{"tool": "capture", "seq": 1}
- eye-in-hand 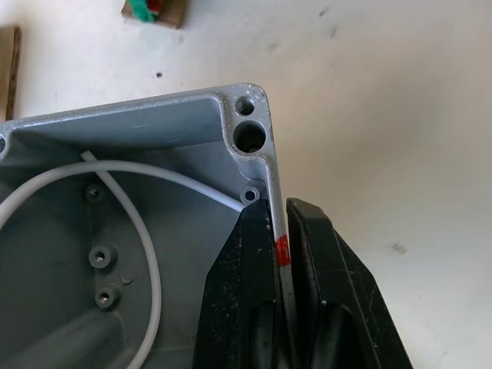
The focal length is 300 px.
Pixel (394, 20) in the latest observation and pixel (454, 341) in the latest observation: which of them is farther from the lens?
pixel (394, 20) in the latest observation
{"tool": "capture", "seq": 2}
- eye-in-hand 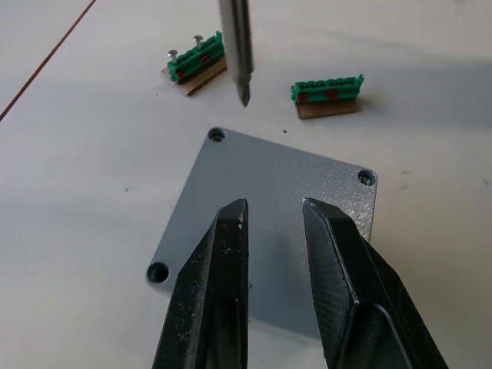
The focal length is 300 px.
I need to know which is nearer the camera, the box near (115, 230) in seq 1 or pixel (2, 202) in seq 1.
pixel (2, 202) in seq 1
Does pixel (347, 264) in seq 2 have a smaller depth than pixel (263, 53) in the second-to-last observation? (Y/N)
Y
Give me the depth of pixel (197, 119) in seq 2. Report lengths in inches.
8.1
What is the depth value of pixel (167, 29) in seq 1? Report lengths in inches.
5.6
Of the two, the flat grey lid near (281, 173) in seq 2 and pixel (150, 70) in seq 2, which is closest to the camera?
flat grey lid near (281, 173) in seq 2
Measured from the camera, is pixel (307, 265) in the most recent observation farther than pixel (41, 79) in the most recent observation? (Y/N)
N
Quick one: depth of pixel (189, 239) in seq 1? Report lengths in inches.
4.6
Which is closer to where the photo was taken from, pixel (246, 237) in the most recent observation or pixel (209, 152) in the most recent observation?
pixel (246, 237) in the most recent observation
